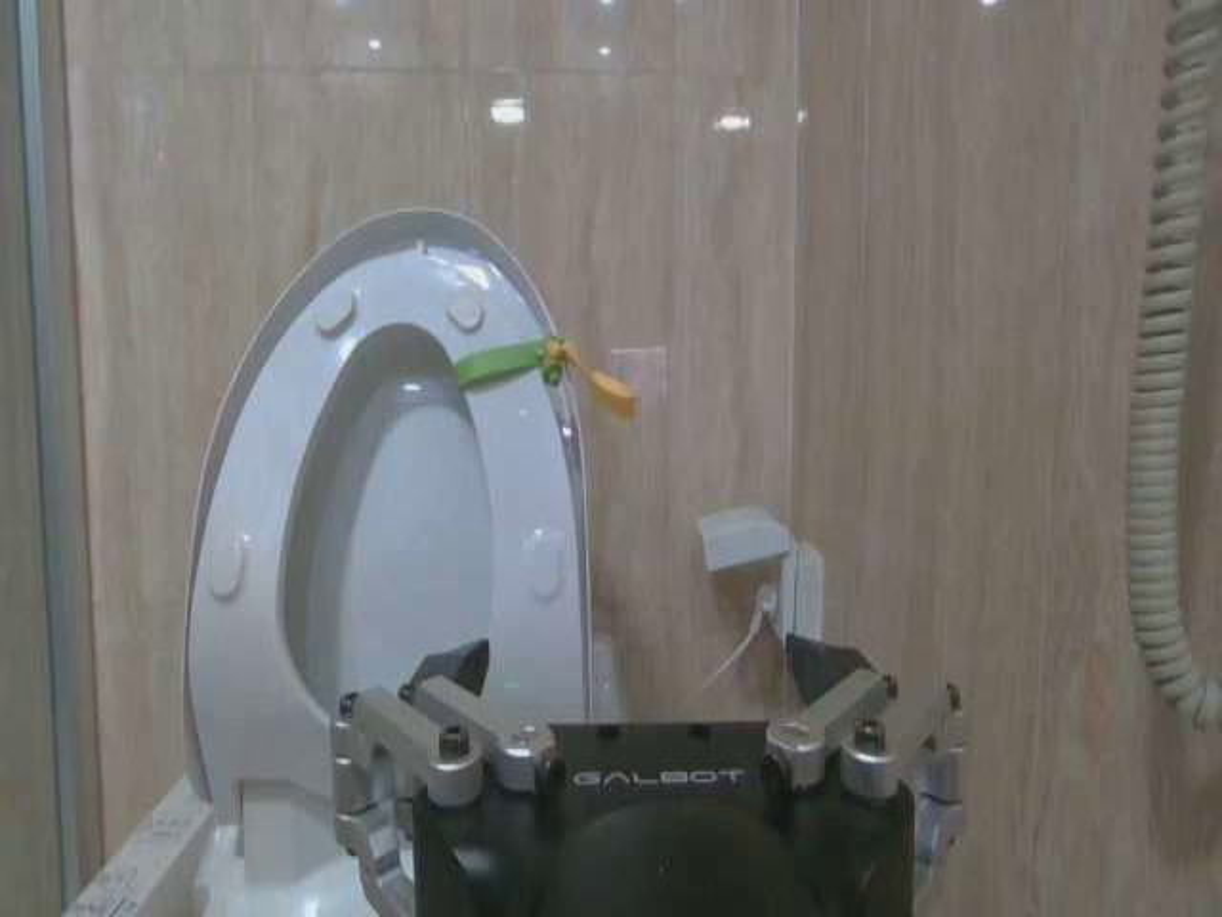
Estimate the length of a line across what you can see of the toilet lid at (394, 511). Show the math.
Physical size ≈ 36.7 cm
Edges: (195, 519), (583, 505)
Apparent size = √((583 − 195)² + (519 − 505)²) = 388 px
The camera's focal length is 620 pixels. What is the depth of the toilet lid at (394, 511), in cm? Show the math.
Depth = focal length × physical size / apparent size = 620 × 36.7 / 388 = 58.6 cm
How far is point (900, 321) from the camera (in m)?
0.597
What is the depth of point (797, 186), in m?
0.906
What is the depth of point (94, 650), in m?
0.939
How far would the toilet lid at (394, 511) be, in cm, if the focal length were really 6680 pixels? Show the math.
Depth = focal length × physical size / apparent size = 6680 × 36.7 / 388 = 631.8 cm
